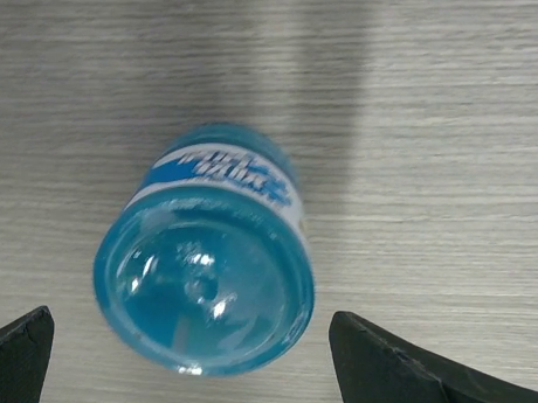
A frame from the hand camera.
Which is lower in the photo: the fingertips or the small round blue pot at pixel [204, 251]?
The fingertips.
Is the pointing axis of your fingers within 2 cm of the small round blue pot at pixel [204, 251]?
No.
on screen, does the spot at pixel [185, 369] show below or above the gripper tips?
Below.
